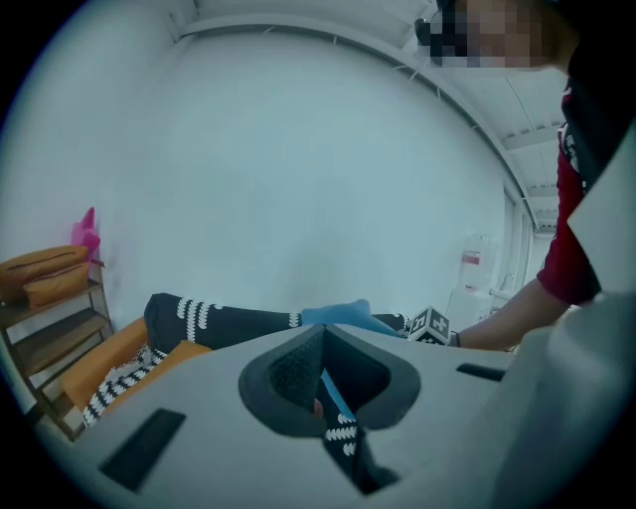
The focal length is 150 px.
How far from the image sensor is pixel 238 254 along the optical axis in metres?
0.66

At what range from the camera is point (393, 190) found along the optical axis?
799mm

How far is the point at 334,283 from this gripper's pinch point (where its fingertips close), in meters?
0.68

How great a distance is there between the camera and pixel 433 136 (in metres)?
0.84

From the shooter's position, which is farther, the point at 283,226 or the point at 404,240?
the point at 404,240

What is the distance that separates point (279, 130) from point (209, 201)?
500 mm

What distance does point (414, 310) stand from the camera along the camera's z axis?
3.058ft

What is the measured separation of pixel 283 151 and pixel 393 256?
32.67 inches

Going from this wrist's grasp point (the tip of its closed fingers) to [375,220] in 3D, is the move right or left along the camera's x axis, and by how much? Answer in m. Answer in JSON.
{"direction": "right", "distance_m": 0.290}

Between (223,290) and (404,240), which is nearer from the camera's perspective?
(223,290)

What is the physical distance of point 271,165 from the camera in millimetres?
650

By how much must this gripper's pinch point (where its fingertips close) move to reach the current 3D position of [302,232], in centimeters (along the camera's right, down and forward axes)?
(-9.7, -14.6, 60.6)

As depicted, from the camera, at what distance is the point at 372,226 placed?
0.79m

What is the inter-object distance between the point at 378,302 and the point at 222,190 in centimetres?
104.3

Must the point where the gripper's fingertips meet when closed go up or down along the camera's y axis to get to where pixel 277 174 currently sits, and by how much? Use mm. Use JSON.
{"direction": "up", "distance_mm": 423}

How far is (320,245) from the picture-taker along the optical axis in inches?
29.16

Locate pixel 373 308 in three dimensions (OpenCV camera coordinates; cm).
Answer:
(31.4, 34.8, 84.6)

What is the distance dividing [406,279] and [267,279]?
0.83m

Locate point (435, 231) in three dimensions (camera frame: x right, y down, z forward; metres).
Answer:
(0.809, -0.142, 0.905)

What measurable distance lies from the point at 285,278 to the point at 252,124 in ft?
2.69

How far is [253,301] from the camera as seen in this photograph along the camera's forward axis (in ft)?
2.28

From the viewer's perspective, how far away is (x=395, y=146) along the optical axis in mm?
776

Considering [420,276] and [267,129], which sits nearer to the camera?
[267,129]

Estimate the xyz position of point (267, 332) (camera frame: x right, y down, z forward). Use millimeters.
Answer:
(-256, 391, 646)

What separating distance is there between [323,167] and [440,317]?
2.501ft
